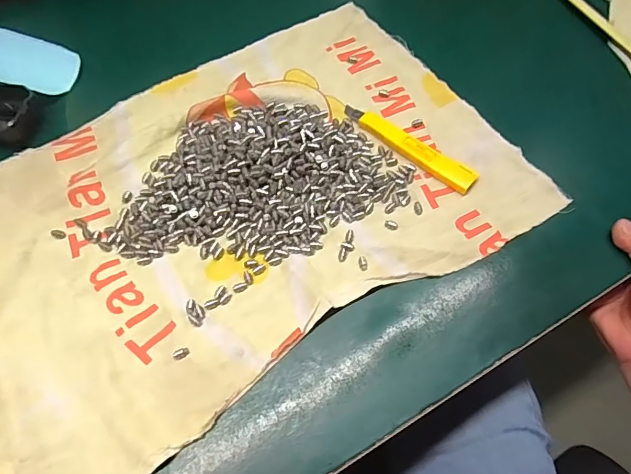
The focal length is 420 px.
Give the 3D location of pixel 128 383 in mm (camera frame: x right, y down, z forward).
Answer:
(-125, 99, 285)

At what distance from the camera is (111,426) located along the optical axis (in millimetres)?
272

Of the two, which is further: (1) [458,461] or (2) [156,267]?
(1) [458,461]

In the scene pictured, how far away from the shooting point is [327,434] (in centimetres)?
26.3

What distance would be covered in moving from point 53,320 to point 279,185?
0.630 ft

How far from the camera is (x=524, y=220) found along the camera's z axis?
0.326 meters

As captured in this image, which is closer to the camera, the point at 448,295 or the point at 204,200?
the point at 448,295

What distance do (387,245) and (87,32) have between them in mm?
590

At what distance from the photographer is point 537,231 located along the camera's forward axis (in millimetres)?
321

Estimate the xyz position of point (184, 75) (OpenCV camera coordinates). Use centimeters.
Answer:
(-12.4, -15.4, 41.9)

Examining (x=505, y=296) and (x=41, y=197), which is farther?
(x=41, y=197)

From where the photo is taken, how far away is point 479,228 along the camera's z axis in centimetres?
32.4

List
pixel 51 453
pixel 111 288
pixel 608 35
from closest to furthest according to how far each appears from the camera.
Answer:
pixel 51 453, pixel 111 288, pixel 608 35

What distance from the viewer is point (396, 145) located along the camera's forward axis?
0.360 meters

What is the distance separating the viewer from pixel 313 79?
1.349ft

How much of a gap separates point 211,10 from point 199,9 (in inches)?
0.72

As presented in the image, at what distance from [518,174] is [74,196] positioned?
0.371 metres

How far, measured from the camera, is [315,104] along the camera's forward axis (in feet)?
1.287

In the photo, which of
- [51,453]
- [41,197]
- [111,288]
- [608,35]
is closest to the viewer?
[51,453]

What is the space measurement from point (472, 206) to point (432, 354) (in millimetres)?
129

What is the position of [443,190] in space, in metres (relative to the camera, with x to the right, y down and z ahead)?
(0.108, -0.038, 0.345)

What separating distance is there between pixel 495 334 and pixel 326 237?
0.146 metres

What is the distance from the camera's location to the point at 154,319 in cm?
30.7
